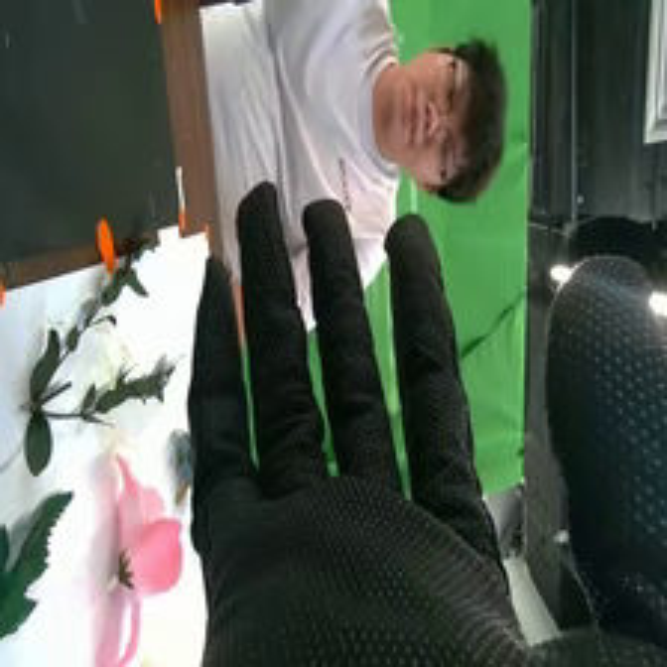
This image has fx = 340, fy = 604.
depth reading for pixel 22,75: 16.2 centimetres
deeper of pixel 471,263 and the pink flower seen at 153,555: pixel 471,263
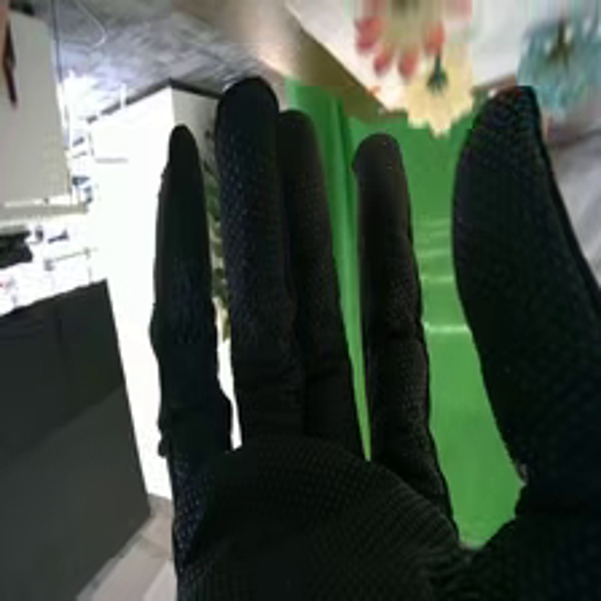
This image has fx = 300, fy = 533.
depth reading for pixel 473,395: 116.5 centimetres
